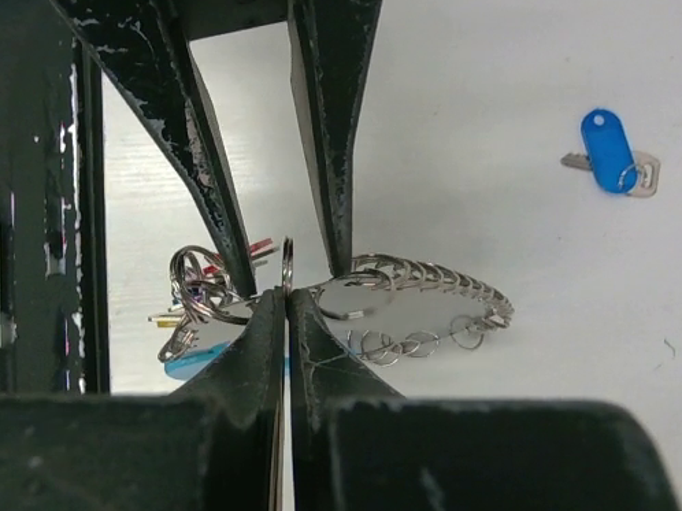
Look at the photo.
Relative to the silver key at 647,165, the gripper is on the left.
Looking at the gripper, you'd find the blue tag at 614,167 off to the right in this shot.
